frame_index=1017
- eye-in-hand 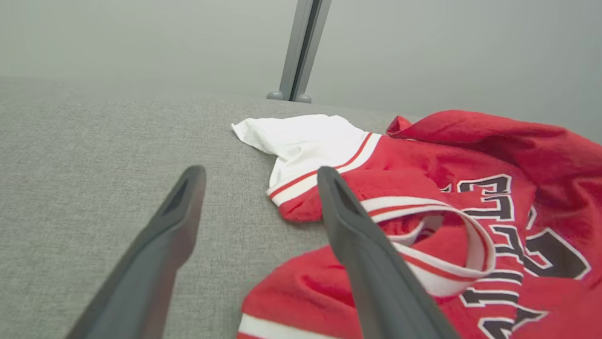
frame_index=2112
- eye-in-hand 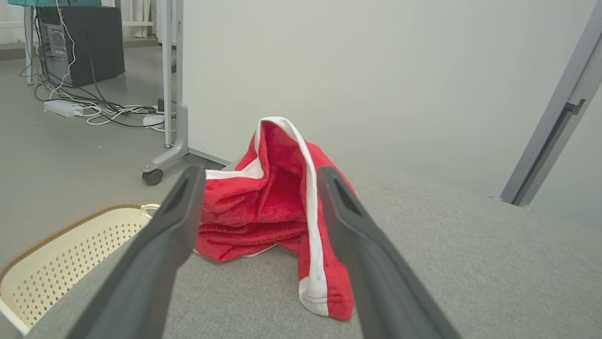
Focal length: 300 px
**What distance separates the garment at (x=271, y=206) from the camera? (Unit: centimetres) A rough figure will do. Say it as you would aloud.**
Twenty-seven centimetres.

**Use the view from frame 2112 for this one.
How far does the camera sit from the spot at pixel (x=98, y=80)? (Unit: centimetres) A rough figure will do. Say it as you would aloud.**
One hundred eighty-eight centimetres.

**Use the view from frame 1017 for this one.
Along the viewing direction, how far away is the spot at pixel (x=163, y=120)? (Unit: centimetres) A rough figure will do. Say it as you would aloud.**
Twenty-nine centimetres.

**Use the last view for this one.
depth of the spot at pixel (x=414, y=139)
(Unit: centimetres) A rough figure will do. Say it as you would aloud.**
Seventy-nine centimetres.

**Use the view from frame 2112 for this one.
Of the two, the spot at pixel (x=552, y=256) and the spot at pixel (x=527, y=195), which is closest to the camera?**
The spot at pixel (x=552, y=256).

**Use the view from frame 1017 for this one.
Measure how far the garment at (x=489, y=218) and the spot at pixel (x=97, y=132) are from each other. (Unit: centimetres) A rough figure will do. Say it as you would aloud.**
Thirty-three centimetres.

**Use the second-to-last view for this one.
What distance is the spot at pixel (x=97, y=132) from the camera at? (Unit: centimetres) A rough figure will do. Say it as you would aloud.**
Twenty-five centimetres.

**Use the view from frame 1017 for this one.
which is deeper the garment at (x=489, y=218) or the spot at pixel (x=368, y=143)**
The spot at pixel (x=368, y=143).

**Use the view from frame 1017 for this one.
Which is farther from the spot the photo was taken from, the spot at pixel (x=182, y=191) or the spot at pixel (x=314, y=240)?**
The spot at pixel (x=314, y=240).

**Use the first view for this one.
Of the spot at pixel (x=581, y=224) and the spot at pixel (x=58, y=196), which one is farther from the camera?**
The spot at pixel (x=581, y=224).

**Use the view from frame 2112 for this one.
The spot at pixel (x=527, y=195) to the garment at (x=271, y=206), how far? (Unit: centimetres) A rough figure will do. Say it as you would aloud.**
Seventy-four centimetres.

